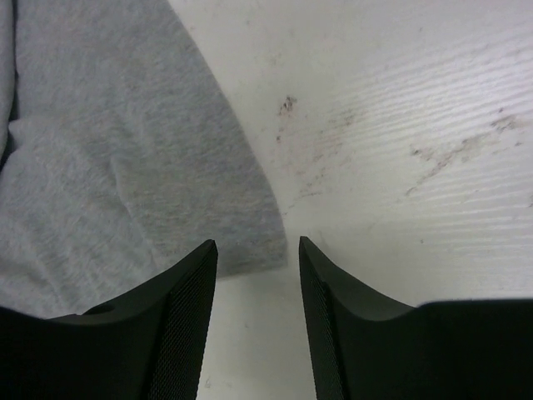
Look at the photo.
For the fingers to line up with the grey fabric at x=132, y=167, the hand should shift 84 millimeters left.
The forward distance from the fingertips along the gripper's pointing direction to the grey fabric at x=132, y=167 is 76 millimeters.
